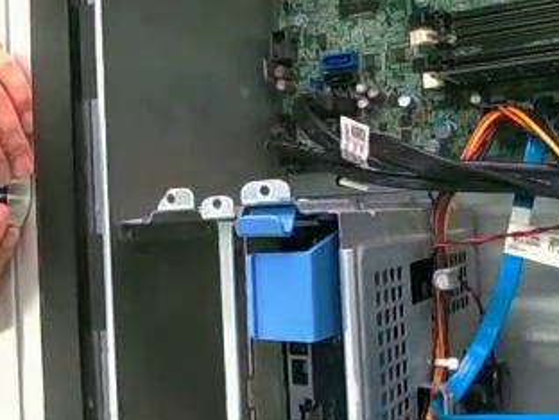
What's the depth to the spot at pixel [436, 368]?
Answer: About 272 millimetres.
Farther one, the spot at pixel [192, 361] or the spot at pixel [228, 298]?
Answer: The spot at pixel [192, 361] is the more distant one.
Measure how far the spot at pixel [436, 368] and the spot at pixel [382, 4] are from each other.
Answer: Approximately 178 millimetres.
How far away does the spot at pixel [470, 22] sit from the point where this was shot?
Answer: I'd estimate 317 millimetres.
What is the distance between the camera and the spot at pixel [382, 4]?
Answer: Estimated at 346 millimetres.
